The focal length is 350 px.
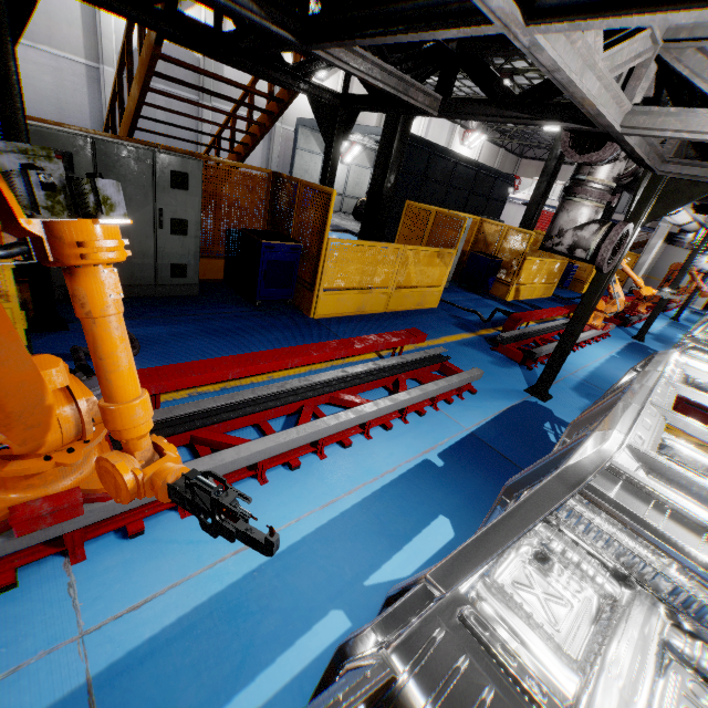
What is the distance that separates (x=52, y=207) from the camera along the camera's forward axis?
1190 millimetres

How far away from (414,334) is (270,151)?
19.7m

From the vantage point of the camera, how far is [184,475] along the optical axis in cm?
145

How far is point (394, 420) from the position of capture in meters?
4.37

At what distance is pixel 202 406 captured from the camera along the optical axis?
3221 millimetres

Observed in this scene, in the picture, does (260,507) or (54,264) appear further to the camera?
(260,507)

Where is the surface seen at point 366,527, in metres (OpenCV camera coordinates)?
(0.11, 1.44, 2.95)

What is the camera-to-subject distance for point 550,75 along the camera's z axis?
2352 mm

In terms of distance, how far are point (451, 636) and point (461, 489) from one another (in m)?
2.62

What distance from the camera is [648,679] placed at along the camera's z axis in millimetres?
1968

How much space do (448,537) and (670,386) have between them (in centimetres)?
199

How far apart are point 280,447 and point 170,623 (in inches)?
52.3

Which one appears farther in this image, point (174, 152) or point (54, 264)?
point (174, 152)

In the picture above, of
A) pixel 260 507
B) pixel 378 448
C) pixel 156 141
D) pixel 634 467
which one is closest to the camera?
pixel 634 467

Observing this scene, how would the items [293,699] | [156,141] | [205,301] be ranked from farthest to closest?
[156,141] → [205,301] → [293,699]

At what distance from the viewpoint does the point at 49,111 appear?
14.3 m

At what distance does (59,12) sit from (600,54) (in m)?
19.9

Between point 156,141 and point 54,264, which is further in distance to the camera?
point 156,141

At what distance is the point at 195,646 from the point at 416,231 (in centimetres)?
933

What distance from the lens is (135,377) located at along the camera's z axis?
1.50 meters

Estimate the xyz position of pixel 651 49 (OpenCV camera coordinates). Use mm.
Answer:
(2409, -2472, 2871)

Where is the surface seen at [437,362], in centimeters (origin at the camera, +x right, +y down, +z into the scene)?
(130, 13, 552)

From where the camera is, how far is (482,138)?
99.6 ft
